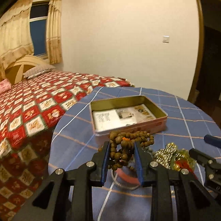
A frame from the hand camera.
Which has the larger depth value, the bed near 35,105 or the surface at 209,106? surface at 209,106
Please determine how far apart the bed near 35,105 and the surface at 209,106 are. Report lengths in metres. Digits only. 2.430
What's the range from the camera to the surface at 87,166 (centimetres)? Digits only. 7.2
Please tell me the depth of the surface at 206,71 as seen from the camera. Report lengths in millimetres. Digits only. 1150
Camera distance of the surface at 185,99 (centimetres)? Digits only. 117.7
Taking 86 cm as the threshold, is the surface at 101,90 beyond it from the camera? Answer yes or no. no
